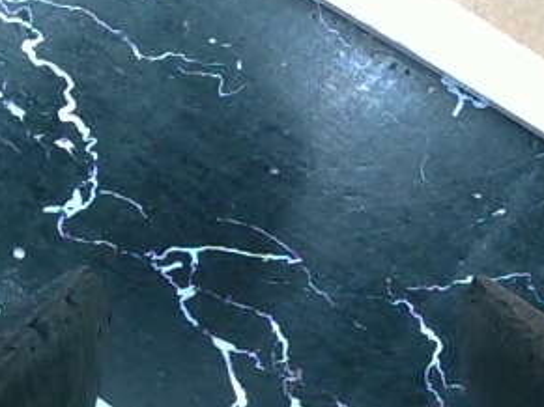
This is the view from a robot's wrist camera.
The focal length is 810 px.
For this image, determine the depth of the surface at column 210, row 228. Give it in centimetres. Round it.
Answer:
It's roughly 22 cm from the lens.
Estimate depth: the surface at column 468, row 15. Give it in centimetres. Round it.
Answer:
The camera is 19 cm from the surface at column 468, row 15.
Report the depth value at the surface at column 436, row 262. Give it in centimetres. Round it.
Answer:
23 cm or so.
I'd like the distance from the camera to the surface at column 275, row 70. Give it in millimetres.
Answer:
I'd say 208 mm.
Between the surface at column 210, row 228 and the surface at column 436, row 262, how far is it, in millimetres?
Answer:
Somewhere around 65 mm.
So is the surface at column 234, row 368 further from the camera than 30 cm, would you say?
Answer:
No
